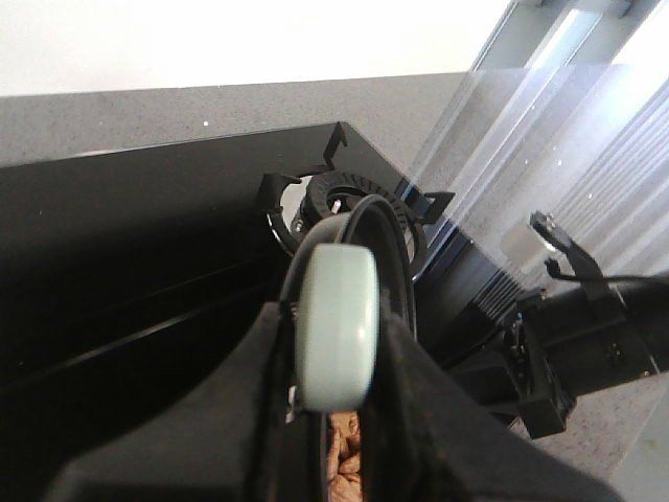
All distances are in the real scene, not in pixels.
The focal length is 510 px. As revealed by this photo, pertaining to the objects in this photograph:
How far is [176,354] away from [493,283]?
36.0 cm

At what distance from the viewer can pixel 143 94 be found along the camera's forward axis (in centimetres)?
58.8

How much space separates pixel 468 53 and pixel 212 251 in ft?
2.45

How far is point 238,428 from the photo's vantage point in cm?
6.9

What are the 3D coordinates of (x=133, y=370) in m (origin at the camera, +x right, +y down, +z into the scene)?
(-0.136, 0.096, 0.346)

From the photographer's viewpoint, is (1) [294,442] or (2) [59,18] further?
(2) [59,18]

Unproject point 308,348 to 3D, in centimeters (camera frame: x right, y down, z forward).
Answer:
(-0.5, 2.3, 9.9)

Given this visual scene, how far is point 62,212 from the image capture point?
41.9cm

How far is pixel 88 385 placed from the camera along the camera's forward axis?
33.1 centimetres

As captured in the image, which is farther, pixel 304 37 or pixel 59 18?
pixel 304 37

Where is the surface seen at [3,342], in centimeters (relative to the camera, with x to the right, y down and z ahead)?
(-21.2, 7.3, 33.0)

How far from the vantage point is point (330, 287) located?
0.10 metres

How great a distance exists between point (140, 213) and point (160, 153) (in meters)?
0.10

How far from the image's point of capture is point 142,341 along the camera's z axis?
36.2 centimetres

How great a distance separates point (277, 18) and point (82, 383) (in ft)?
1.57

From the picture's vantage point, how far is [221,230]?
18.51 inches

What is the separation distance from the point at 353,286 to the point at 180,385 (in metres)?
0.28

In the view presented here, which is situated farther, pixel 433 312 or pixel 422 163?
pixel 422 163

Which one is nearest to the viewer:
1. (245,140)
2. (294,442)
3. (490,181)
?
(294,442)

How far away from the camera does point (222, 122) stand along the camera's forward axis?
2.000 feet

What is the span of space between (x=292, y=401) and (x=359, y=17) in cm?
69.5

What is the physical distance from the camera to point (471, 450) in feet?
0.22

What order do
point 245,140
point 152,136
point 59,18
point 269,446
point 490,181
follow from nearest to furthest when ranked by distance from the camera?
point 269,446 < point 59,18 < point 152,136 < point 245,140 < point 490,181
